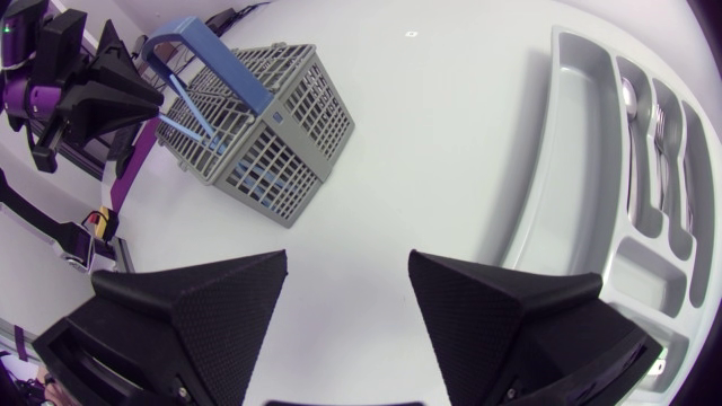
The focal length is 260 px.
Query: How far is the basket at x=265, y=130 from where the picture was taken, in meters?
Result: It's roughly 0.192 m from the lens.
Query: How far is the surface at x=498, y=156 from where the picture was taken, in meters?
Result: It's roughly 0.219 m from the lens.
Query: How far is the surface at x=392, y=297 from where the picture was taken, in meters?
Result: It's roughly 0.203 m from the lens.
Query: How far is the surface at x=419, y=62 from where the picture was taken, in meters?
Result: It's roughly 0.311 m from the lens.
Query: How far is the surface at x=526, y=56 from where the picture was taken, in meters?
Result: It's roughly 0.253 m from the lens.
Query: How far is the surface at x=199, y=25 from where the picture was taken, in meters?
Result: It's roughly 0.119 m from the lens.
